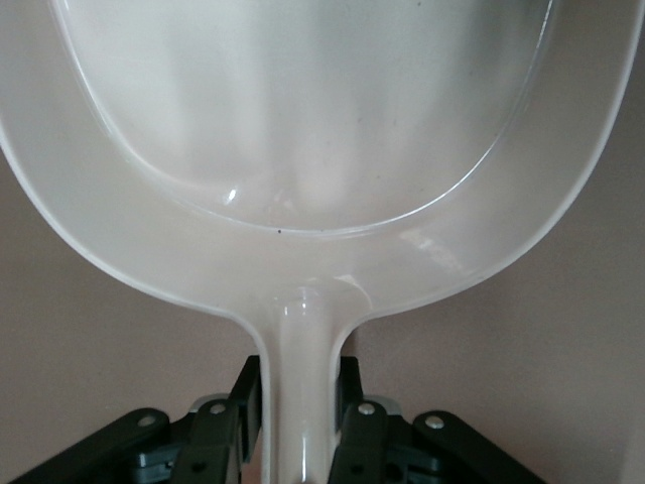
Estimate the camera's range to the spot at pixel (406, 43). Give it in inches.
6.3 in

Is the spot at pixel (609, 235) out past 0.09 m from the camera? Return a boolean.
true

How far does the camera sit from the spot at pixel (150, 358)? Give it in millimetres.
219 mm

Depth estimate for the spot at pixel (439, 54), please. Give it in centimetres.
16.2 cm

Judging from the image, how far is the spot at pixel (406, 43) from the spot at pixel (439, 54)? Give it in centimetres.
1.5 cm

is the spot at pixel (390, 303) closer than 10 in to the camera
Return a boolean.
true

